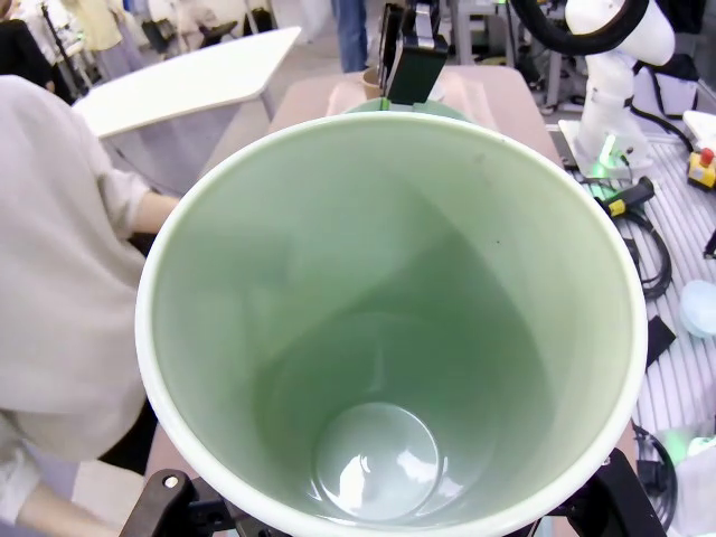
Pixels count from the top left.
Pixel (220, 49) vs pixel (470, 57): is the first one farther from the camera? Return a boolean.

false

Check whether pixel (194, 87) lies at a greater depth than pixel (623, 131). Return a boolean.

true

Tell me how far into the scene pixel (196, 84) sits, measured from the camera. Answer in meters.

~1.25 m

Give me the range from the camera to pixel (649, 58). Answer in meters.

~0.58 m

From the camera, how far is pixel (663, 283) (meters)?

~0.62 m

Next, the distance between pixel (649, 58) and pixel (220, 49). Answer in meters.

~1.51 m

